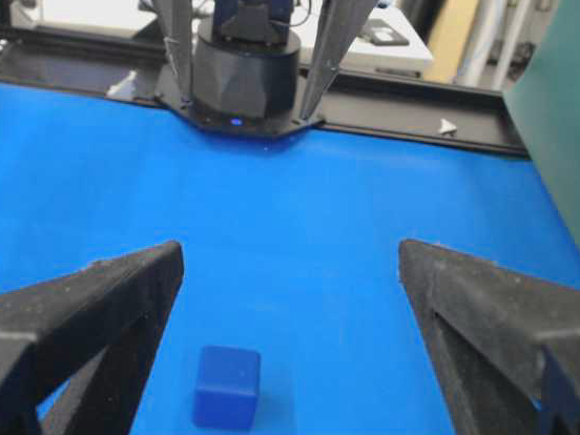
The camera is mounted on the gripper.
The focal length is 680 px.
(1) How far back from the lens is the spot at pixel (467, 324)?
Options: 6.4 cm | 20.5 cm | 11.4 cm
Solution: 11.4 cm
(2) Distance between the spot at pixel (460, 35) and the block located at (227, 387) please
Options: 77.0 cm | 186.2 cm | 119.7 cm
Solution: 186.2 cm
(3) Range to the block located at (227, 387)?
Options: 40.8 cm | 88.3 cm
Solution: 40.8 cm
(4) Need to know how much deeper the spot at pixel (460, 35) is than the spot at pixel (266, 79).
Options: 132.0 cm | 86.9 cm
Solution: 132.0 cm
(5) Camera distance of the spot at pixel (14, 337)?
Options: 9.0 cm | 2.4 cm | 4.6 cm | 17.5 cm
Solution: 9.0 cm
